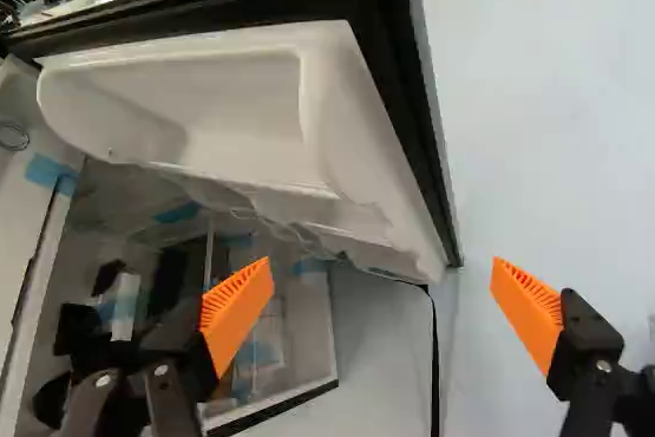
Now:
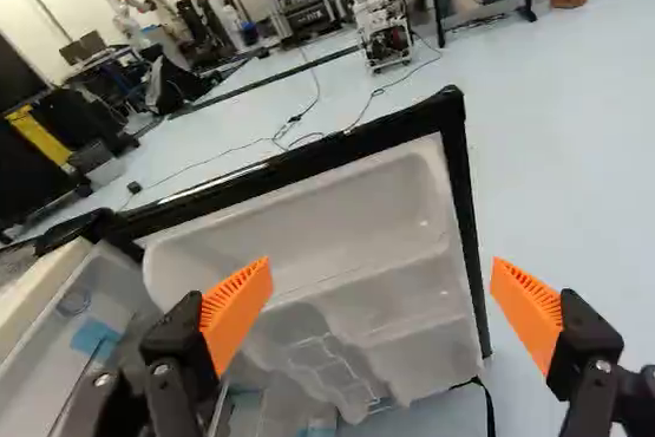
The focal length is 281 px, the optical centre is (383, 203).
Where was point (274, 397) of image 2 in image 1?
[263, 237]
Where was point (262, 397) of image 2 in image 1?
[251, 240]
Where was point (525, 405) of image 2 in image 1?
[481, 217]
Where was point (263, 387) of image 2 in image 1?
[251, 232]
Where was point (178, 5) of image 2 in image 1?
out of view
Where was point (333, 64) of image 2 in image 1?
out of view
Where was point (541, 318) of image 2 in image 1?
on the gripper
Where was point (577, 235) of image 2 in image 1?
[539, 70]
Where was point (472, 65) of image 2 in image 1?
out of view
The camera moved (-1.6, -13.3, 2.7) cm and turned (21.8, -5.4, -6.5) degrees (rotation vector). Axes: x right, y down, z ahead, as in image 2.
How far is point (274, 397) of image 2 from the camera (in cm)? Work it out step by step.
Match in image 1: (263, 237)
Lens distortion: small
Corrected for the turn = (263, 237) rotated by (-21.8, 5.4, 6.5) degrees = (272, 338)
Shift in y = 338 - 397 = -59 px
Pixels from centre = 338 - 203 = 135 px
Depth = (focal length · move down - pixels from centre · move ahead) / shift = (281 · (-13.3) - 135 · 2.7) / (-59) = (-3737.3 - 364.5) / (-59) = -4101.8 / (-59) = 69.5 cm
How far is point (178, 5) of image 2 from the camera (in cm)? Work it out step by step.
Match in image 1: out of view, so can't triangulate
Depth ≈ 623.4 cm
